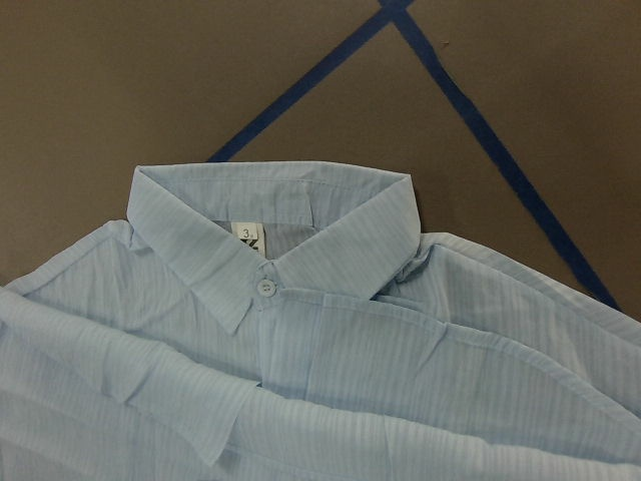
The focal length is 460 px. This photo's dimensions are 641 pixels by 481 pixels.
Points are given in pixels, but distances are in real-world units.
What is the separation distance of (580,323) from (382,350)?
0.12 m

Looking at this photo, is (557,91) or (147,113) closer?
(557,91)

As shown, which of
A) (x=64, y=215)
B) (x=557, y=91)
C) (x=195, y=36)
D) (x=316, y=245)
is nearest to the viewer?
(x=557, y=91)

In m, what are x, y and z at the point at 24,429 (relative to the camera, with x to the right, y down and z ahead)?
(-0.261, 0.167, 0.404)

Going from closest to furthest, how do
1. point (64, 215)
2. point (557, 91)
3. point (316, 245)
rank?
1. point (557, 91)
2. point (316, 245)
3. point (64, 215)

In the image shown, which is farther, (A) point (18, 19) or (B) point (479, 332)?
(A) point (18, 19)

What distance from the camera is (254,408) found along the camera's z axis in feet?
1.08

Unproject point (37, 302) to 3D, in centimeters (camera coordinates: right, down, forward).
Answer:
(-23.5, 5.2, 38.2)

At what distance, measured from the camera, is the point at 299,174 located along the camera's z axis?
0.987ft

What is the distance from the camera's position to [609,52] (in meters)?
0.25

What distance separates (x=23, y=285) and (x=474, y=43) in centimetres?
38.7

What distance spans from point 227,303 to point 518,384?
0.20m

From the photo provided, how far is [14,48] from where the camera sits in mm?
373

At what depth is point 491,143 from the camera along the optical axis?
0.27 meters

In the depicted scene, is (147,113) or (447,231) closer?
(447,231)

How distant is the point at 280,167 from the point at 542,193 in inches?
6.25

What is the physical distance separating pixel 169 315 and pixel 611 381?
0.29m

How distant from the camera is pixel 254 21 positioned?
307 mm

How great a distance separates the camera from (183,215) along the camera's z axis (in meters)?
0.33

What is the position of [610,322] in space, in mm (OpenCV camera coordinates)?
(159, 46, 255)

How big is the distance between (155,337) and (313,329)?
0.13m

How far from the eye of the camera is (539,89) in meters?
0.26

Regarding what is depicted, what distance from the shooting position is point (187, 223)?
33.0cm
